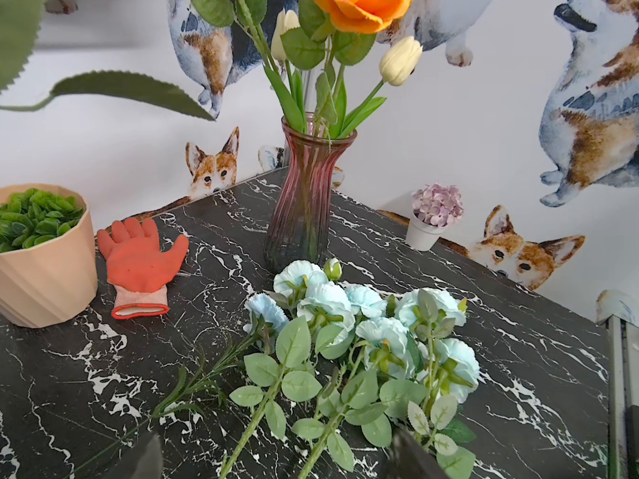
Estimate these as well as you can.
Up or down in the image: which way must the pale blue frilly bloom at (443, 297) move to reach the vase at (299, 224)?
up

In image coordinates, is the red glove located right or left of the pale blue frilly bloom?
left

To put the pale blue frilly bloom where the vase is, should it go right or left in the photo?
left

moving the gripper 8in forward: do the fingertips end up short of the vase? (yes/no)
Yes

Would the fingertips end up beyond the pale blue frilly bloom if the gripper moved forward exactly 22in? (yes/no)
Yes

